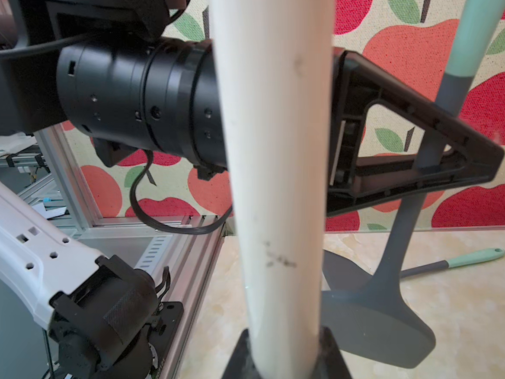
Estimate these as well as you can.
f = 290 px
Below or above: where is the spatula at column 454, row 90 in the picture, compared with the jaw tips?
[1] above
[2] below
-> [1] above
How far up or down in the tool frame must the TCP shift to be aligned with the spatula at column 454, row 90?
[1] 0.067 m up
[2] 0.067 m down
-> [1] 0.067 m up
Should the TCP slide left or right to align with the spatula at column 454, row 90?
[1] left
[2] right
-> [2] right
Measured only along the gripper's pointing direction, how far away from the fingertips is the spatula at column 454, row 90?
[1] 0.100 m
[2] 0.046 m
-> [2] 0.046 m
